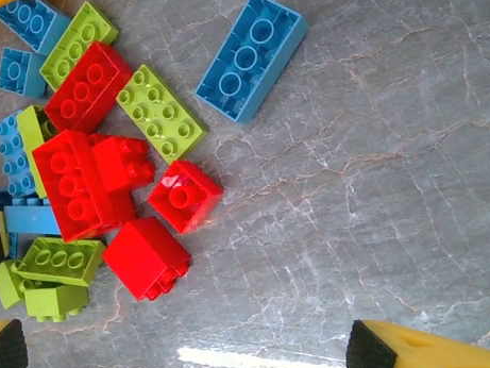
In standard image pixel coordinates, would the check x(the lone blue brick at pixel [253, 57]) > x(the red brick at pixel [146, 257]) pass? Answer: Yes
If the photo were rotated 90 degrees counterclockwise, would the lone blue brick at pixel [253, 57] appear above or below the red brick at pixel [146, 257]? Answer: Above
